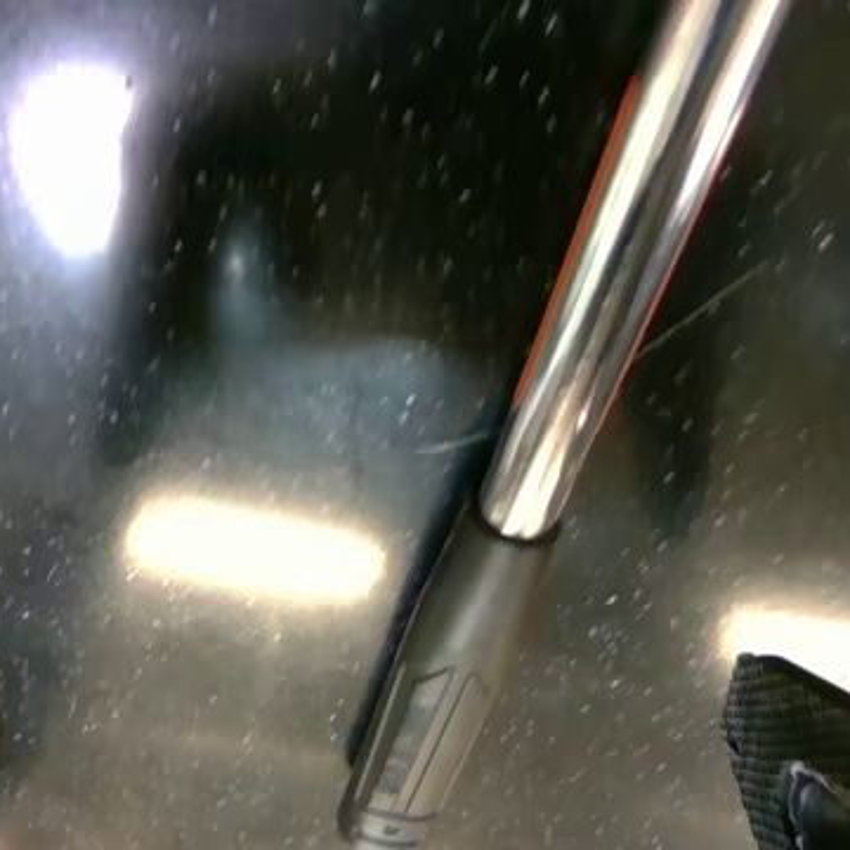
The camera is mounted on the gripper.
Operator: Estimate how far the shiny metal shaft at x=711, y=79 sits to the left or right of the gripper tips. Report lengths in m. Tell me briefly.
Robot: Around 0.031 metres right.
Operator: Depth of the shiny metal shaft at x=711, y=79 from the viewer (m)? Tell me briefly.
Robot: 0.070 metres or so.
